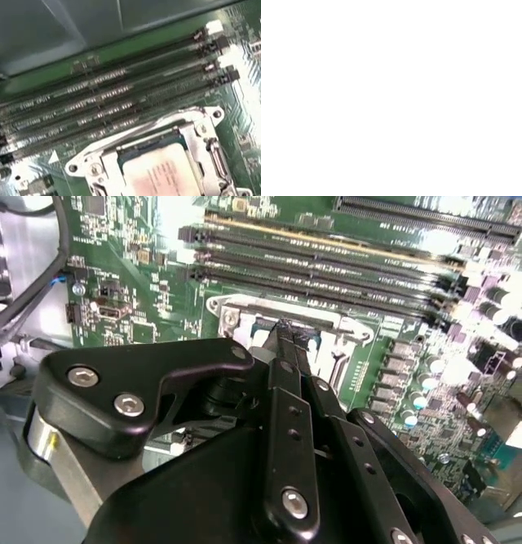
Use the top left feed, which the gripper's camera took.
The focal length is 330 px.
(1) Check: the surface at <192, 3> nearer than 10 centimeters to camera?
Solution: No.
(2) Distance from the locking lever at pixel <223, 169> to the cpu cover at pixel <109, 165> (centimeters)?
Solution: 7.0 centimeters.
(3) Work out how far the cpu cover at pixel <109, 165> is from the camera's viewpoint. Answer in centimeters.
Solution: 19.4 centimeters.
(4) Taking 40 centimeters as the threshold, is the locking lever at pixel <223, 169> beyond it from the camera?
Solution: No.
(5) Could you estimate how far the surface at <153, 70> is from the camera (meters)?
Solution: 0.201 meters.
